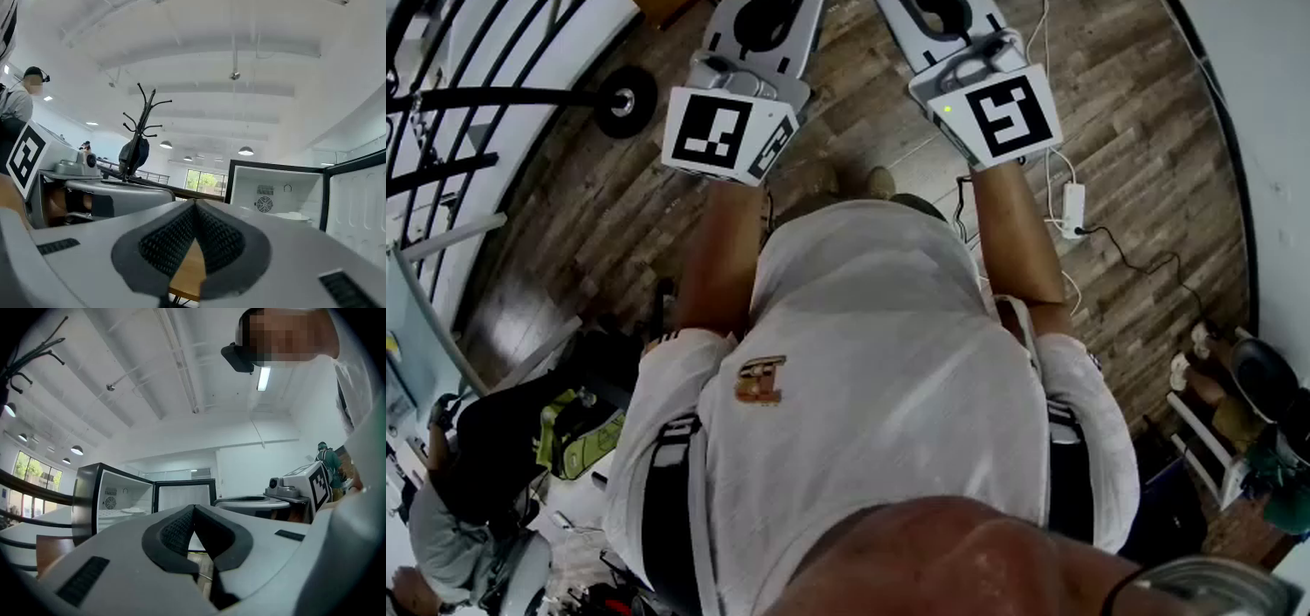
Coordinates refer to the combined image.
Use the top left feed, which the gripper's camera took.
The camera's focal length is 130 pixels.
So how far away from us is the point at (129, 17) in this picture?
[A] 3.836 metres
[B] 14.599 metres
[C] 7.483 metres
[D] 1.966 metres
[D]
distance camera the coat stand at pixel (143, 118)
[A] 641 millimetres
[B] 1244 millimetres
[B]
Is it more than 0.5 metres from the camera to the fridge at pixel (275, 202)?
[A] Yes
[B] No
[A]
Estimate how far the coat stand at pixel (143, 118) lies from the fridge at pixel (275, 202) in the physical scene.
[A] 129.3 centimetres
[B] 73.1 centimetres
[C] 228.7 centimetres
[A]
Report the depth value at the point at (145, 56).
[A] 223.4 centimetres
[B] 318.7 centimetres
[B]
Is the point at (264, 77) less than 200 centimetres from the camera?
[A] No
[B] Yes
[A]
